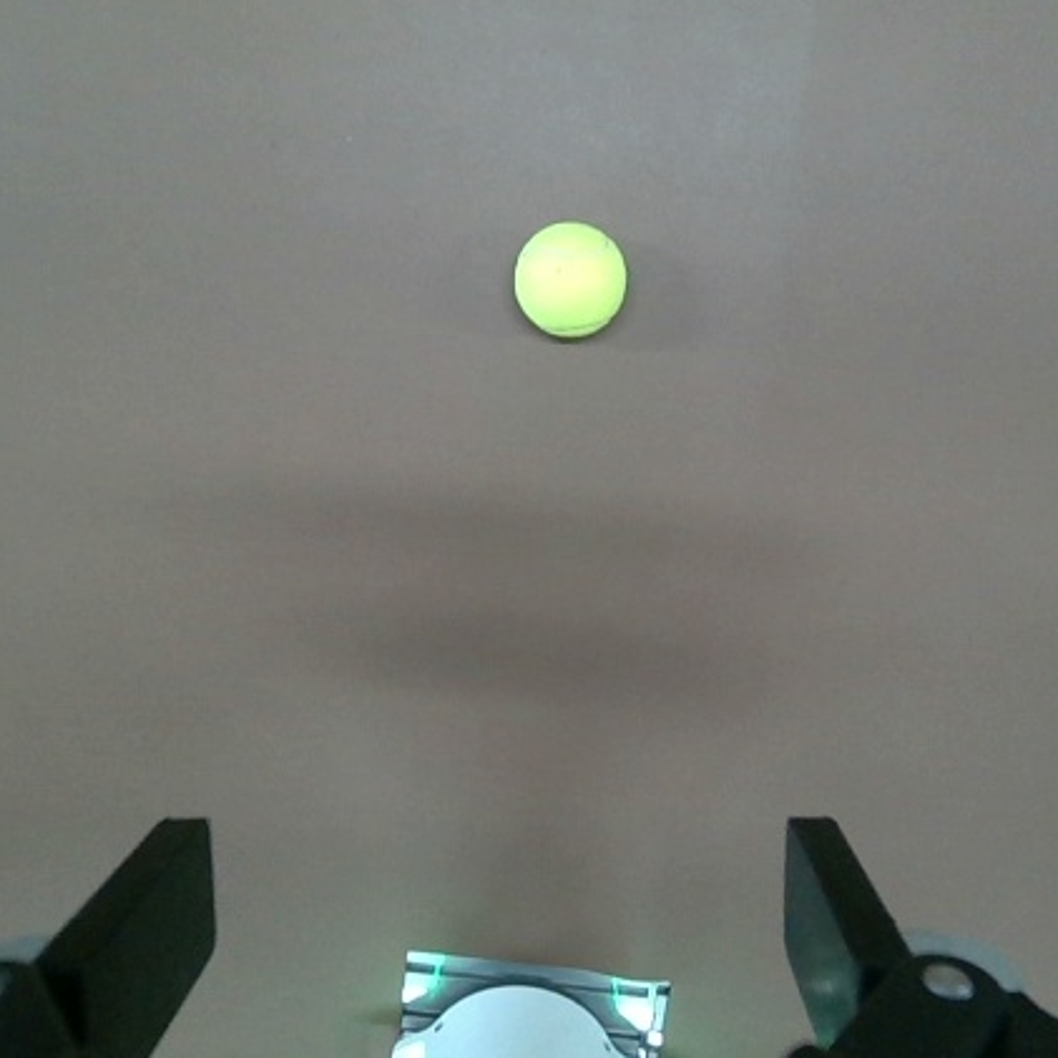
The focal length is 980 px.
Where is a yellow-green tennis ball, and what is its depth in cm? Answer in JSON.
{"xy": [569, 267], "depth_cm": 55.6}
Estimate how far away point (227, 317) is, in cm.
61.2
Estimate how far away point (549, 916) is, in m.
0.698
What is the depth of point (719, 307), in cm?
60.5
